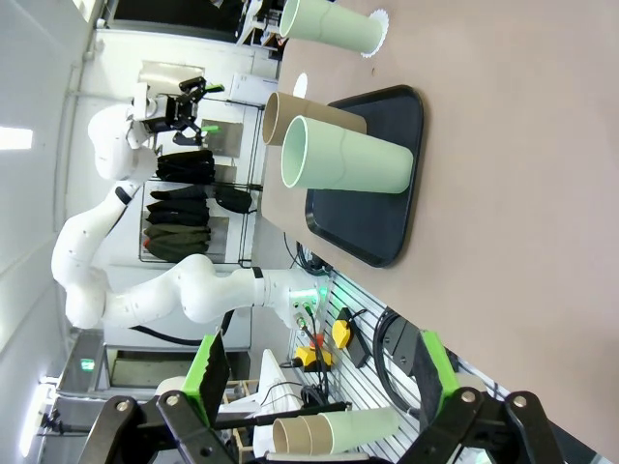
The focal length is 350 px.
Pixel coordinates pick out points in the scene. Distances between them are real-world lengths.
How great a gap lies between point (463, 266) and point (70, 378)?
4.632 m

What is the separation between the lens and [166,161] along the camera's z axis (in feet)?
12.074

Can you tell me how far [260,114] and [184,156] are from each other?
1083 millimetres

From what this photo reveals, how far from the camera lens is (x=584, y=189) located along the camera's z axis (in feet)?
0.751

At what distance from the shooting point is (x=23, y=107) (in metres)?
2.171

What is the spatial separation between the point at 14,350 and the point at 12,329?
21.6cm

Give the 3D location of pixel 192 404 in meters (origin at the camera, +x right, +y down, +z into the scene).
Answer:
(-0.038, 0.053, 0.102)

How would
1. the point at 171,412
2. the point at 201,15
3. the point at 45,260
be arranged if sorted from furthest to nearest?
1. the point at 201,15
2. the point at 45,260
3. the point at 171,412

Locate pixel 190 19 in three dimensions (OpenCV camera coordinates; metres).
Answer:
(-1.523, -2.815, 3.645)

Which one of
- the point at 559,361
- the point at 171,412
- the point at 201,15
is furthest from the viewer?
the point at 201,15

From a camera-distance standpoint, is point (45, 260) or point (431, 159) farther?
point (45, 260)

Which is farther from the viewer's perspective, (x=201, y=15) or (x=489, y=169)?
(x=201, y=15)

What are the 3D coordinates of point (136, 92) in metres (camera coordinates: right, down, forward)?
(-0.343, -0.297, 0.594)

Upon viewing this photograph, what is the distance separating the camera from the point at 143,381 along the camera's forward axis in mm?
4582

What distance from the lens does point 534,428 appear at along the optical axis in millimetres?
76

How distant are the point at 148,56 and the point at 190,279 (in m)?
3.879

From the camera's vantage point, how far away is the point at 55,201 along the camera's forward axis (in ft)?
10.932

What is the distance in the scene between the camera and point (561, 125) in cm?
24.7

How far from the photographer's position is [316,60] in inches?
30.59

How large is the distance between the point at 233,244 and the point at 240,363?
5.108 feet

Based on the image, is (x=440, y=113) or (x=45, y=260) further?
(x=45, y=260)

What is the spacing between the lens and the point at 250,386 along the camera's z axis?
3424 mm

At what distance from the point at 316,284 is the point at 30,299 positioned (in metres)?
3.334
